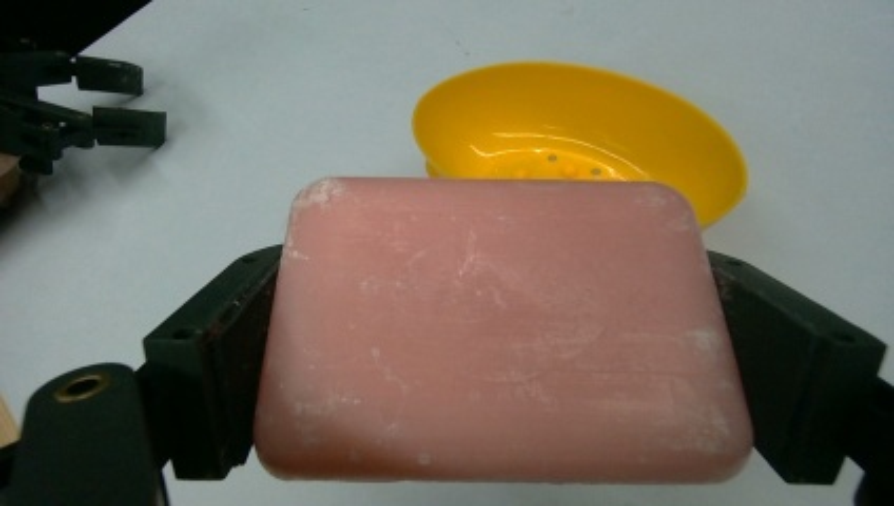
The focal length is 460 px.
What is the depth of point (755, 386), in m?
0.07
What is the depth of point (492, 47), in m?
0.29
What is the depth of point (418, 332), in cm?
7.2
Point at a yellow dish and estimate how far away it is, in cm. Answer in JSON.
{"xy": [519, 121], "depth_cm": 20.8}
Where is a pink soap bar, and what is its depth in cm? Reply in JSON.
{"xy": [500, 351], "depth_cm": 7.1}
